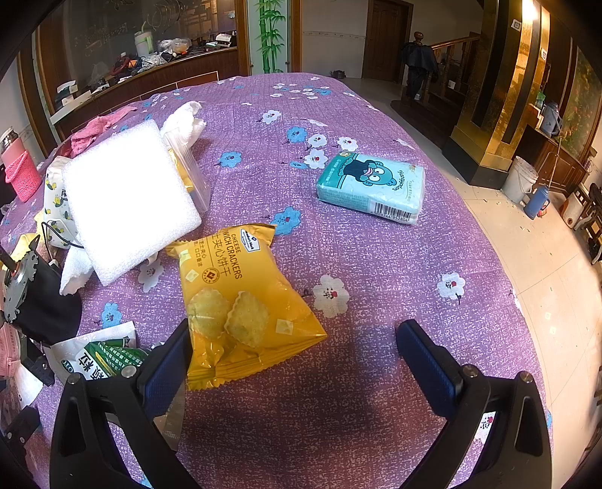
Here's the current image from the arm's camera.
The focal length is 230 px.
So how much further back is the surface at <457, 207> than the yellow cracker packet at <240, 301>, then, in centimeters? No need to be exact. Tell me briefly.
About 6 cm.
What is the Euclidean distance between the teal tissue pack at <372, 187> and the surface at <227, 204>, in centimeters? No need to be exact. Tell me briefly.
About 10 cm apart.
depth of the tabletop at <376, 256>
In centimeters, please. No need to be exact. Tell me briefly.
It's 14 cm away.
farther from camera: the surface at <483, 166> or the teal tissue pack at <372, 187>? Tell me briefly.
Looks like the surface at <483, 166>.
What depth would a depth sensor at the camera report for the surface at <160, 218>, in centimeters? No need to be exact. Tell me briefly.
It's roughly 11 cm from the lens.
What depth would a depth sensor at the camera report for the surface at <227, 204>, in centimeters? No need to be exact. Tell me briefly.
I'd say 16 cm.
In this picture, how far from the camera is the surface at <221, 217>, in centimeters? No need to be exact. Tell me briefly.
Somewhere near 16 cm.
